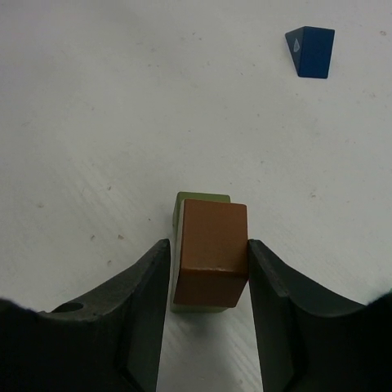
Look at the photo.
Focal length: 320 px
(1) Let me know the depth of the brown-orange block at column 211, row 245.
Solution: Around 6 in
